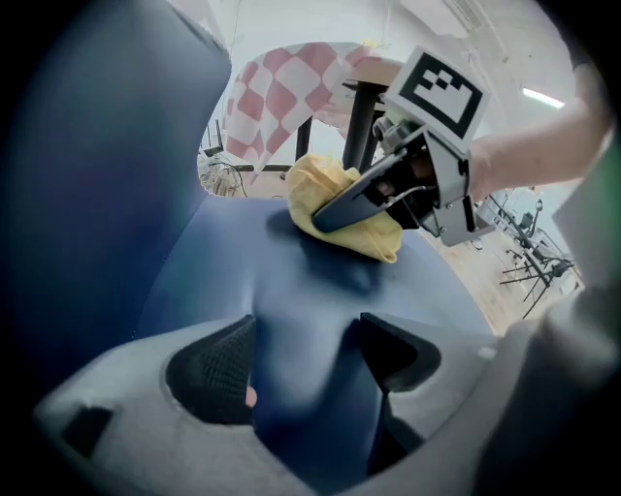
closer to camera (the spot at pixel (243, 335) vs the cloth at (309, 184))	spot at pixel (243, 335)
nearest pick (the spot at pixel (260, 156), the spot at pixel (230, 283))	spot at pixel (230, 283)
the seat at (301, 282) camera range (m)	0.135
